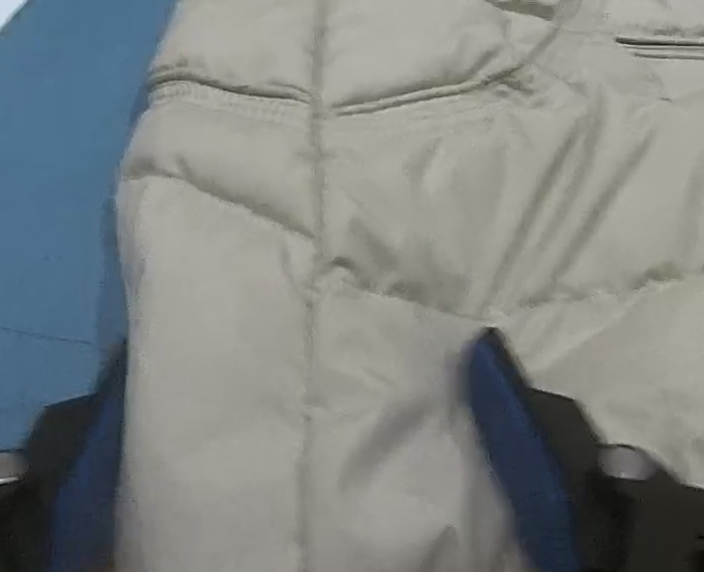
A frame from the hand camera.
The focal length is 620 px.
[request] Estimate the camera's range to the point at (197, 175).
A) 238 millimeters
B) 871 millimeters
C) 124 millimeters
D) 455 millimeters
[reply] C
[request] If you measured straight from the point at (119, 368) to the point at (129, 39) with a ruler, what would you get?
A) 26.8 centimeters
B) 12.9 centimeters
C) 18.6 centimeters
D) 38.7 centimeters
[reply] B
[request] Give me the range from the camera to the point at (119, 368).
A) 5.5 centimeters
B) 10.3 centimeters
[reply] B
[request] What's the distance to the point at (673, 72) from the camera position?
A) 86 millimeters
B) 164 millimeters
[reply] B
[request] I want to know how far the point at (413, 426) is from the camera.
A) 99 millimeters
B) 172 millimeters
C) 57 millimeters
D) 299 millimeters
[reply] A
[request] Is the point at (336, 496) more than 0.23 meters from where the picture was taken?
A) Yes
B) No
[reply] B
